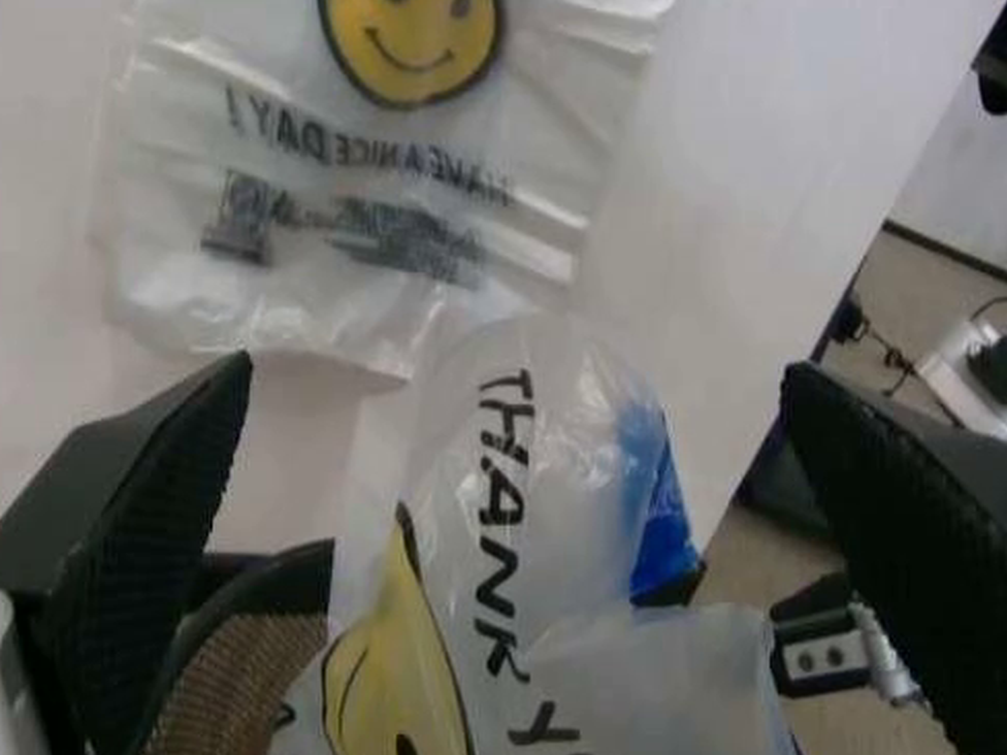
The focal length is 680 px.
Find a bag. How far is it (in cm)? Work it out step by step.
Position in the image: (378, 73)
Edges: (116, 75), (621, 133)
Size in pixels = √((621 - 116)² + (133 - 75)²) = 508 px
Real size ≈ 31.2 cm
Distance from the camera = focal length × real size / size in pixels = 680 × 31.2 / 508 = 41.8 cm
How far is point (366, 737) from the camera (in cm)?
25.0
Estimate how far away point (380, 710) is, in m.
0.24
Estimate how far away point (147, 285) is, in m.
0.39
